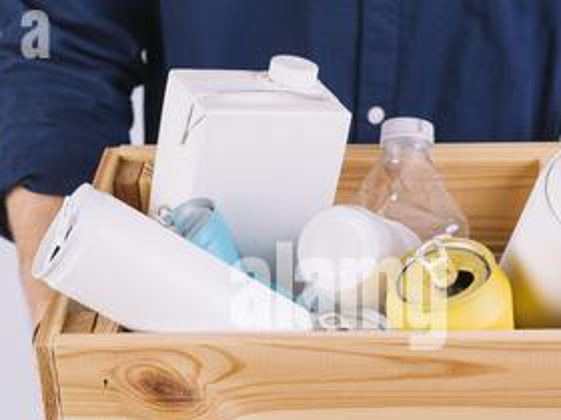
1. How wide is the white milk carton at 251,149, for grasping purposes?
Around 4.0 inches
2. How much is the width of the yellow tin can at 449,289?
Around 2.5 inches
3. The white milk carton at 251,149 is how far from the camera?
Around 44.9 inches
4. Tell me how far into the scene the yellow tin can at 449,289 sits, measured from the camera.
Around 43.9 inches
